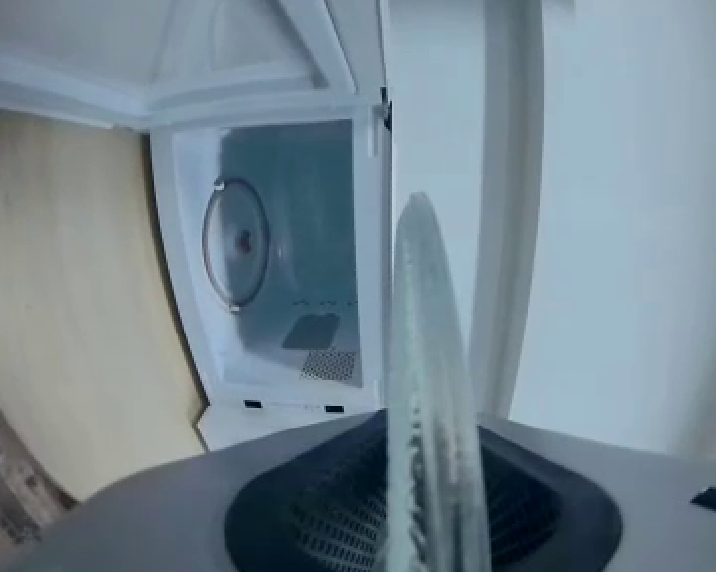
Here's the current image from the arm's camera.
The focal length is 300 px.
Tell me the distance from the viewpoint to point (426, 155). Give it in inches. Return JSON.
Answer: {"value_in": 37.2}
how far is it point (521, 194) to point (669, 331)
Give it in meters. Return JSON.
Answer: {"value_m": 0.966}
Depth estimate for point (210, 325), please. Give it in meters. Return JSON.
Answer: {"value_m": 0.348}
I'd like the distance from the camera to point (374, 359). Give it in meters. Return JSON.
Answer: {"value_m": 0.314}
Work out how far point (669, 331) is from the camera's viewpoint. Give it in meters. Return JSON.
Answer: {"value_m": 0.890}
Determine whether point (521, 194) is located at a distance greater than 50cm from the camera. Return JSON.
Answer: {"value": true}
